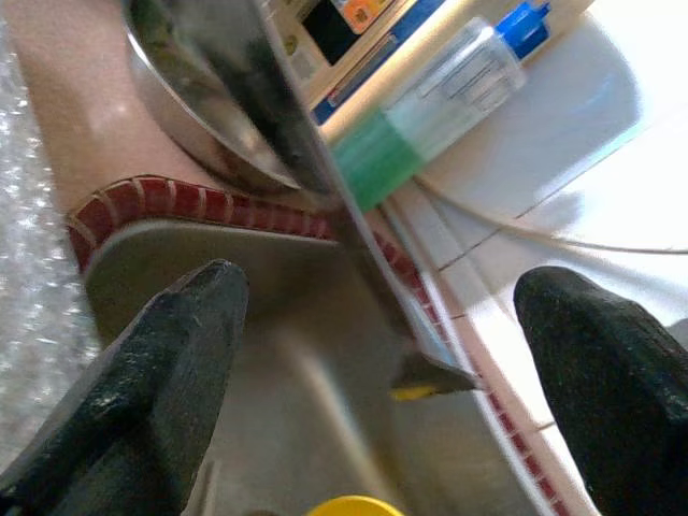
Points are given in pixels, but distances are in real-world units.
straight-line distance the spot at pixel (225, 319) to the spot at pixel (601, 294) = 7 centimetres
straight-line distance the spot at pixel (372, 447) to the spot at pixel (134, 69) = 37 centimetres
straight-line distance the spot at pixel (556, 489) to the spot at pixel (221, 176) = 37 centimetres
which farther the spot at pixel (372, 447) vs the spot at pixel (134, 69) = the spot at pixel (372, 447)
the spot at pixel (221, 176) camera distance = 25 centimetres
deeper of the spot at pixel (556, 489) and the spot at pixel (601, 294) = the spot at pixel (556, 489)
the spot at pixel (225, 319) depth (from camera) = 9 centimetres
